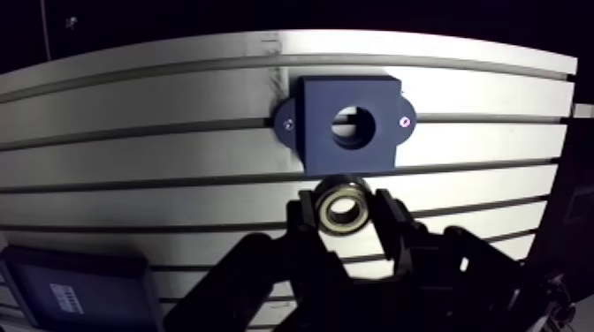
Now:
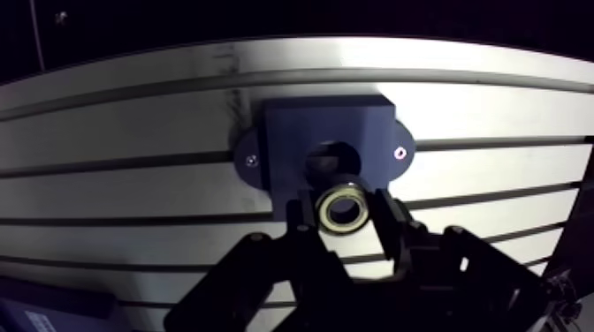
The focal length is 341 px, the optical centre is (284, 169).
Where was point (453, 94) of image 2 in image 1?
[445, 77]
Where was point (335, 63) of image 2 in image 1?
[356, 50]
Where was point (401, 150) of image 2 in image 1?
[406, 119]
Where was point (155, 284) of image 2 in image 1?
[188, 246]
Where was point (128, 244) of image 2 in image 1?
[169, 205]
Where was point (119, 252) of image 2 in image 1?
[159, 213]
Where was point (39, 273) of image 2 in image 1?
[71, 242]
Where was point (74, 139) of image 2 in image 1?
[131, 106]
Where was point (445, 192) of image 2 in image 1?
[442, 159]
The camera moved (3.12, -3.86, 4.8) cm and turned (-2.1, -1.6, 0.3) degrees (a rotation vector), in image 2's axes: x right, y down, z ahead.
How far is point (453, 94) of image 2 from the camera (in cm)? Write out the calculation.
Same point in image 1: (445, 77)
Lens distortion: too large to triangulate
Estimated depth ≈ 20.6 cm
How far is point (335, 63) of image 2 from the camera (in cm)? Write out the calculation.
Same point in image 1: (356, 50)
Lens distortion: too large to triangulate
Estimated depth ≈ 19.5 cm
